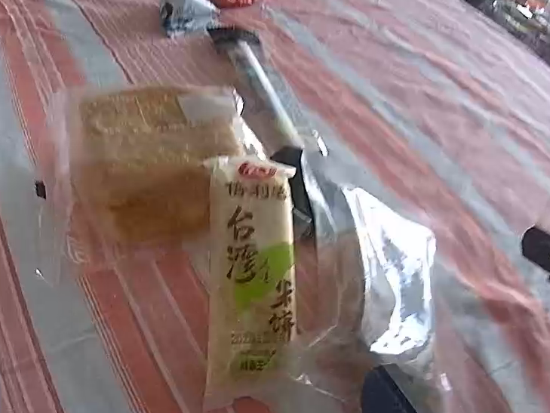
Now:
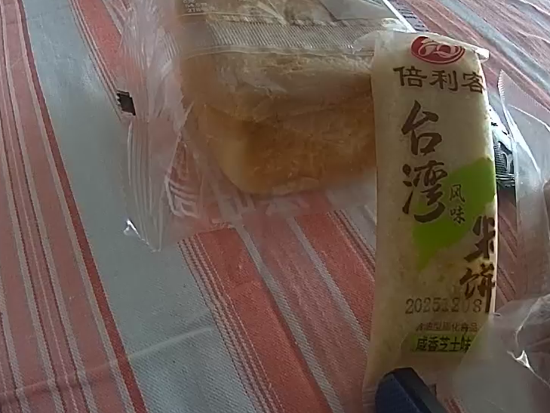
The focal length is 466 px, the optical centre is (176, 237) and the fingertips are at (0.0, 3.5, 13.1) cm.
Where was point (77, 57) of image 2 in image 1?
[12, 136]
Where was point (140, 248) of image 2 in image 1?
[45, 287]
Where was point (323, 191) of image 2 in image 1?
[175, 242]
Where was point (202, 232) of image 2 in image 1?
[91, 272]
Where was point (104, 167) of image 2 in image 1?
[28, 227]
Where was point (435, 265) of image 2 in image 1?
[251, 311]
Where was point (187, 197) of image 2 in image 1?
[82, 249]
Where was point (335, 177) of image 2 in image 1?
[183, 233]
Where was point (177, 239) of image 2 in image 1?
[74, 278]
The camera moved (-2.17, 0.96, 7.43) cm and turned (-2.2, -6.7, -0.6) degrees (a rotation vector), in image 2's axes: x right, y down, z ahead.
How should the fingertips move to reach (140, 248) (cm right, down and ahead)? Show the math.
Match in image 1: (45, 287)
Lens distortion: too large to triangulate
Depth by eye ≈ 13.7 cm
Right of the camera = (x - centre x) × depth / focal length = (140 - 176) × 13.7 / 466 = -1.1 cm
Down from the camera = (y - centre y) × depth / focal length = (248 - 237) × 13.7 / 466 = 0.3 cm
From the fingertips = (right, down, depth) - fingertips = (-1.1, 0.3, 13.7) - (0.0, 3.5, 13.1) = (-1.1, -3.2, 0.6) cm
Between the fingers? no
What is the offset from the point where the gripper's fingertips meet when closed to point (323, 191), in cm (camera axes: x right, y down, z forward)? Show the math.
Match in image 1: (175, 242)
Lens distortion: small
With the camera's turn undone = (175, 242) rotated by (2.2, 6.7, 0.6) degrees = (230, 224)
Disparity in x = 230 - 323 = -93 px
Pixels from centre = 230 - 176 = 54 px
Depth = (focal length × move right - pixels from centre × move ahead) / disparity = (466 × (-2.17) - 54 × 7.43) / (-93) = (-1011.22 - 401.22) / (-93) = -1412.44 / (-93) = 15.2 cm
Right of the camera ≈ 5.0 cm
Down from the camera ≈ -1.6 cm
From the fingertips = (right, down, depth) - fingertips = (5.0, -1.6, 15.2) - (0.0, 3.5, 13.1) = (5.0, -5.1, 2.1) cm
Between the fingers? no
